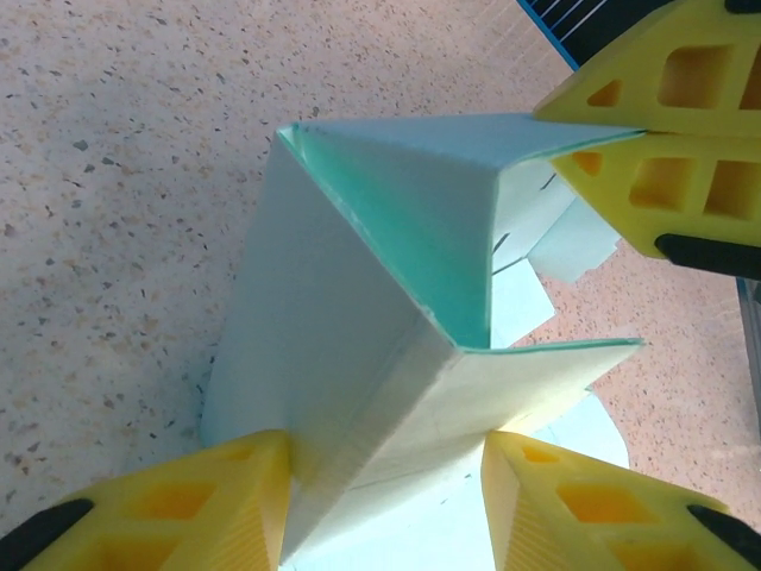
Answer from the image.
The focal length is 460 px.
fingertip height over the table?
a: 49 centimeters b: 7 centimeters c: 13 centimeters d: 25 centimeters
b
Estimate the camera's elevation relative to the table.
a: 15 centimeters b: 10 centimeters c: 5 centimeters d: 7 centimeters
a
